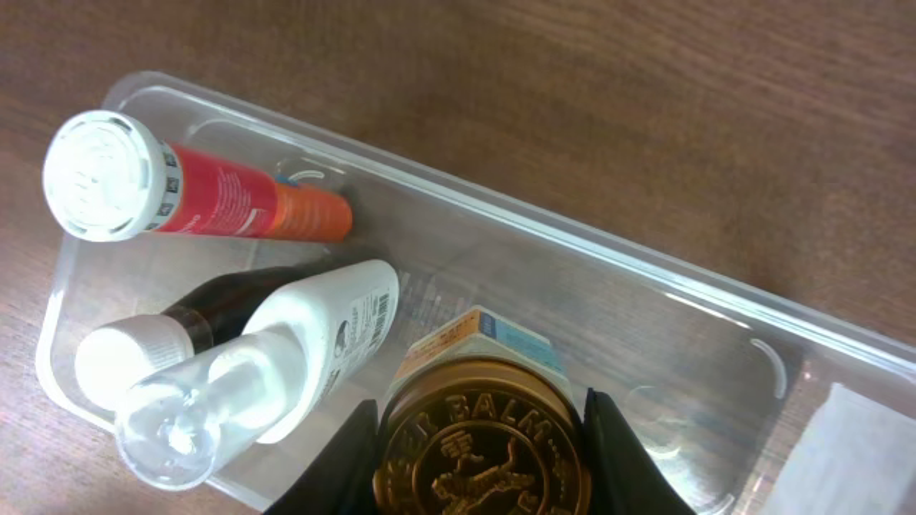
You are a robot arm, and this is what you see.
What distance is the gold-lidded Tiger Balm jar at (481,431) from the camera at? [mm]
About 74 millimeters.
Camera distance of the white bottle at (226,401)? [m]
Close to 0.134 meters.
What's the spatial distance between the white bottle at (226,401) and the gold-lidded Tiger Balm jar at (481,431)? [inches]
Looks like 3.7 inches.
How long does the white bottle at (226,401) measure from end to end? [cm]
Roughly 12.8 centimeters at its longest.
